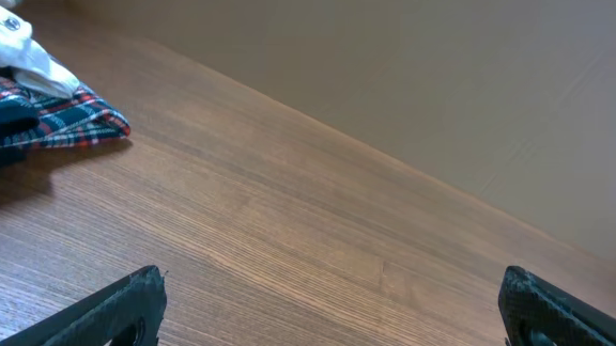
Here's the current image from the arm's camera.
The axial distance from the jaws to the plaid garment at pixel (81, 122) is 22.9 centimetres.
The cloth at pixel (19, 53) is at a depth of 26.7 centimetres.
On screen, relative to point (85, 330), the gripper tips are higher.
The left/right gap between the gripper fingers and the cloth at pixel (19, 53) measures 24.5 centimetres to the left.
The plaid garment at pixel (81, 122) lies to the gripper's left.
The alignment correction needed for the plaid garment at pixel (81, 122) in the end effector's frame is 23.4 centimetres to the left and 3.5 centimetres down.
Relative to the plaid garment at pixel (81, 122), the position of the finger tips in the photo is lower.
